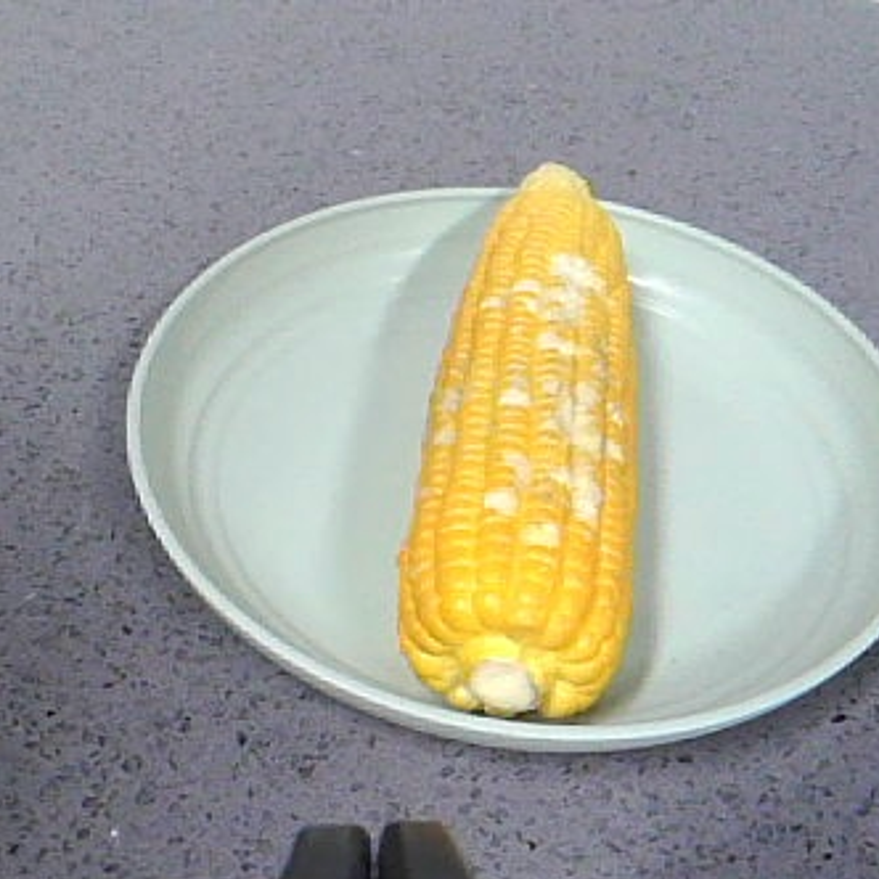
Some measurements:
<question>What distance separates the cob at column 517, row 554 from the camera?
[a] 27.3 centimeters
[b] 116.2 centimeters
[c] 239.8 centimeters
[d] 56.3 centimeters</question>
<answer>a</answer>
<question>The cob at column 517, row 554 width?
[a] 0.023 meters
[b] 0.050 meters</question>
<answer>b</answer>
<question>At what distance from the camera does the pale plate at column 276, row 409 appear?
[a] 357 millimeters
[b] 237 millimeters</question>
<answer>a</answer>
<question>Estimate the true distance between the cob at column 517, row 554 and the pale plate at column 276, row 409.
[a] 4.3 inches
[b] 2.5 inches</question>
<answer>a</answer>
